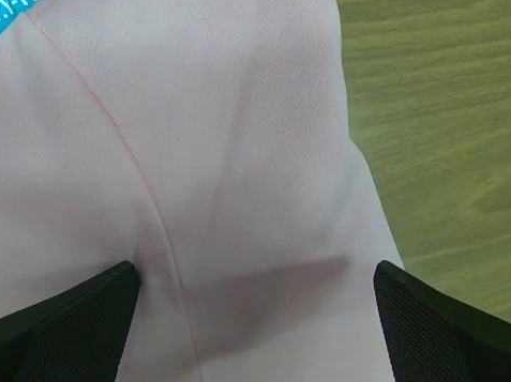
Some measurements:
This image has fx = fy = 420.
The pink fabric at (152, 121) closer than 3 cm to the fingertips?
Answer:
no
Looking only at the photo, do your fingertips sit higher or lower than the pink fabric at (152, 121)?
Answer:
lower
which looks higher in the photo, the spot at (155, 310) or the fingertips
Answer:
the fingertips
